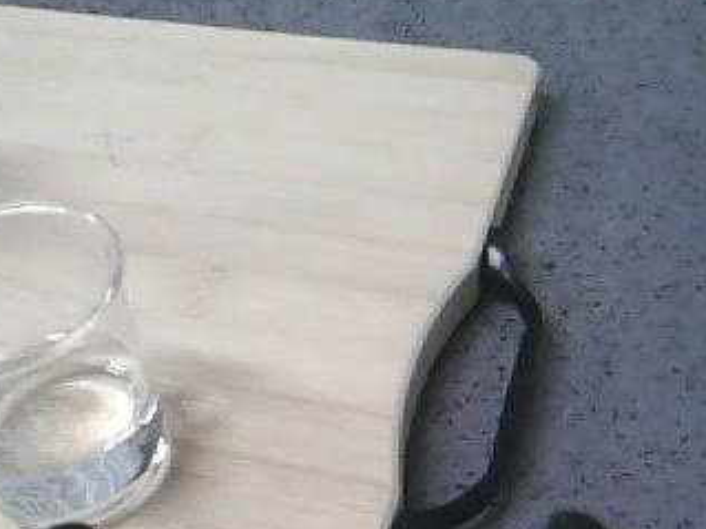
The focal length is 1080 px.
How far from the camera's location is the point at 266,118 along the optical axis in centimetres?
35.0

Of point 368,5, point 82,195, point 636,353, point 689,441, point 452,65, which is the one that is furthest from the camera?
point 368,5

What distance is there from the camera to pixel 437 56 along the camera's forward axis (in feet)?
1.197

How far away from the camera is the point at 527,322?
0.286 m

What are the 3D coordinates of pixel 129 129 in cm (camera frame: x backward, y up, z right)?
(-35.4, 4.4, -7.3)

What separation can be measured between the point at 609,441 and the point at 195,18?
0.252 m

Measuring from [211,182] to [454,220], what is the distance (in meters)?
0.076

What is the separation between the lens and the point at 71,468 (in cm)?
23.2

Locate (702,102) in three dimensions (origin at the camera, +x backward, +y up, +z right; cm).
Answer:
(-36.6, 5.3, 11.6)

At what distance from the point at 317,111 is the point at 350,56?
1.22 inches

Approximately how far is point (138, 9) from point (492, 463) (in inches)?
10.63

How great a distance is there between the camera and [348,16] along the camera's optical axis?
425 millimetres

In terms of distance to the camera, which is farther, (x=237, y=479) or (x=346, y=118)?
(x=346, y=118)

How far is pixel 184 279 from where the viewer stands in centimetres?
29.9

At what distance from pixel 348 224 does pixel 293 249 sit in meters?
0.018

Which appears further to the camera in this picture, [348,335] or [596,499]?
[348,335]

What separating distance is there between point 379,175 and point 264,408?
9.2 centimetres

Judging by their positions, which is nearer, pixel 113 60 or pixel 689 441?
pixel 689 441

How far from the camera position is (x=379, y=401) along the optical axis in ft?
0.857

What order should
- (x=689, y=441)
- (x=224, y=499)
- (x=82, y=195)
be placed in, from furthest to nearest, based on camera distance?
(x=82, y=195)
(x=689, y=441)
(x=224, y=499)

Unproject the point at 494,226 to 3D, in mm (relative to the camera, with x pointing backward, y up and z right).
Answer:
(-307, 11, 40)

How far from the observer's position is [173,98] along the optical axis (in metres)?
0.364

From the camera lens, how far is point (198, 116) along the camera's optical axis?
0.355 metres
